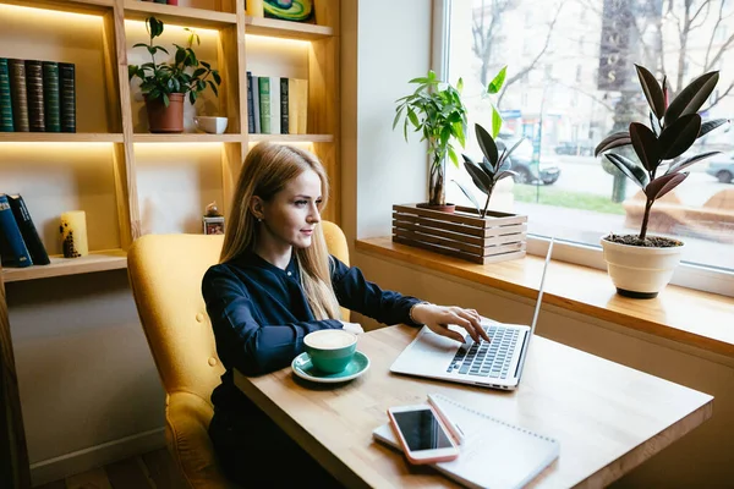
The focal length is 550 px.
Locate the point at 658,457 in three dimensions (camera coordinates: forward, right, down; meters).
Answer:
(1.37, 0.73, 0.54)

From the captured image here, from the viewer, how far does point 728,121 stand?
1427 millimetres

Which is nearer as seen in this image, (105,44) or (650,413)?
(650,413)

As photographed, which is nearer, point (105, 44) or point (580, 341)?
point (580, 341)

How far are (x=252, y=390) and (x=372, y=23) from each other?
65.4 inches

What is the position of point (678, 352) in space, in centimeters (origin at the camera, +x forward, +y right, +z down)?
(128, 73, 25)

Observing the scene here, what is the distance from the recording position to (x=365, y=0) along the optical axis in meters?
2.13

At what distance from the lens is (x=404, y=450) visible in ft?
2.44

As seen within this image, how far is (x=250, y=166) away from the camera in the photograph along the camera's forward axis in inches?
50.8

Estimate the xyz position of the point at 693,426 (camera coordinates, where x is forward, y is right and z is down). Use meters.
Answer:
(0.89, 0.53, 0.29)

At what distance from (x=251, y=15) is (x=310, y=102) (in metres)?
0.46

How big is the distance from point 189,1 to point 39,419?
160 cm

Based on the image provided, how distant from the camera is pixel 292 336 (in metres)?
1.06

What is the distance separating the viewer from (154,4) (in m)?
1.79

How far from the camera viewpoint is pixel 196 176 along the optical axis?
2.14 metres

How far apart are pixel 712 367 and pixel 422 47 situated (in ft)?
5.45

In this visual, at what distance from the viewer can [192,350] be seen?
1.32 metres

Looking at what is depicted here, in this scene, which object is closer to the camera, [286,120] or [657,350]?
[657,350]

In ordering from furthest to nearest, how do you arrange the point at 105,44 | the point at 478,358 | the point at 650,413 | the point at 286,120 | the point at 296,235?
1. the point at 286,120
2. the point at 105,44
3. the point at 296,235
4. the point at 478,358
5. the point at 650,413

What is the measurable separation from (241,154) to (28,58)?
734 mm

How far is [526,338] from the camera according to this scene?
1.13 metres

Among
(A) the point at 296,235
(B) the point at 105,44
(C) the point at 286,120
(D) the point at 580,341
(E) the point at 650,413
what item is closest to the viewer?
(E) the point at 650,413

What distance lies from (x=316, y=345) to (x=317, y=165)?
1.70 ft
